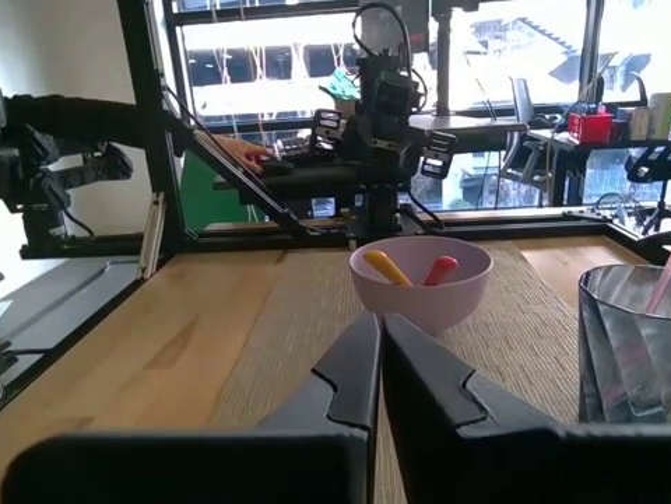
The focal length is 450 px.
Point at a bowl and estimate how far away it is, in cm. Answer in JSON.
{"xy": [436, 307], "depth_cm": 42.8}
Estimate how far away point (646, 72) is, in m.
2.799
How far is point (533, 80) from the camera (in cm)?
291.2
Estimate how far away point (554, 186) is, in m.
2.524
